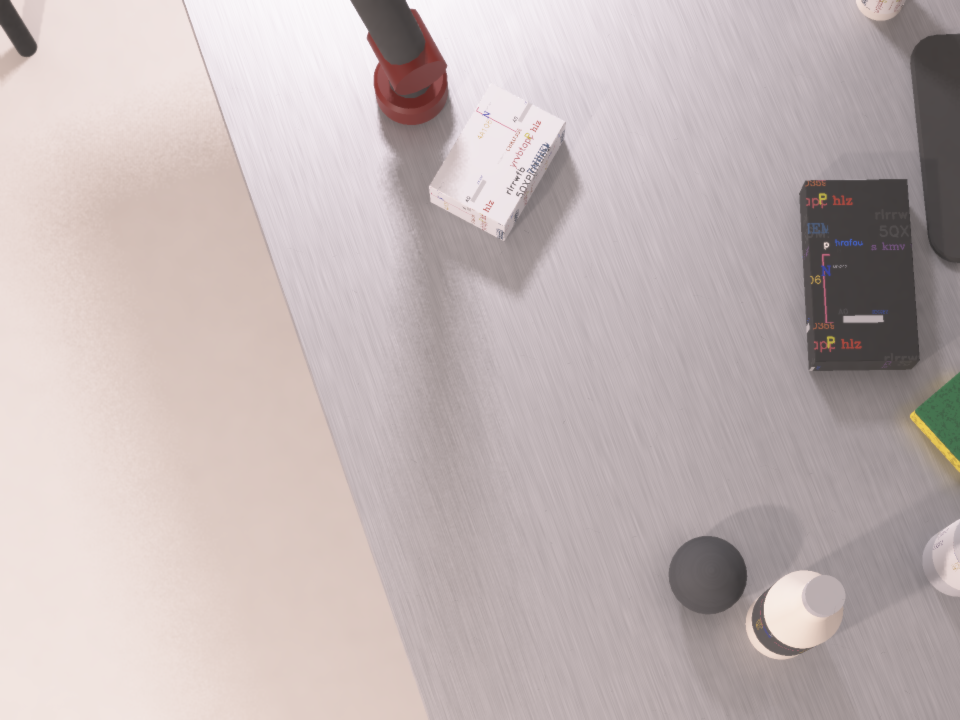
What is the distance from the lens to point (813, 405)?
65.05 inches

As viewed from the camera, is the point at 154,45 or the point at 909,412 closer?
the point at 909,412

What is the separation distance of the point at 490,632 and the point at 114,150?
1143 mm

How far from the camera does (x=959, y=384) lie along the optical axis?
1.63 m

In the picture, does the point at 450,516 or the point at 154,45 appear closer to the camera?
the point at 450,516

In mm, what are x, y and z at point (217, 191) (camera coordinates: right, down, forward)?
(-351, -226, 2480)

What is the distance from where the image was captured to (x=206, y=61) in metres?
1.74

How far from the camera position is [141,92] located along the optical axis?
2.51 meters

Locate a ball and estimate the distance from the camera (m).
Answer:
(707,575), 1.552 m

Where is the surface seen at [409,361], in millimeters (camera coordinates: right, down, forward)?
(-63, 1, 1666)

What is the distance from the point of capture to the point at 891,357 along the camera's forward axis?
1624mm

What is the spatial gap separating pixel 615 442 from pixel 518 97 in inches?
12.75

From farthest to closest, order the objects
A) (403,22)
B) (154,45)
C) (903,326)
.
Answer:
(154,45) → (903,326) → (403,22)

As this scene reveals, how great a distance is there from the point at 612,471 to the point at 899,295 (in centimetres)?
29.7

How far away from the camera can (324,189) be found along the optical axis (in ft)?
5.59

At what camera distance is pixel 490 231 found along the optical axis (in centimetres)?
168.5

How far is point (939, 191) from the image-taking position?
1.69 metres

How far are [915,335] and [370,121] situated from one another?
0.53 metres
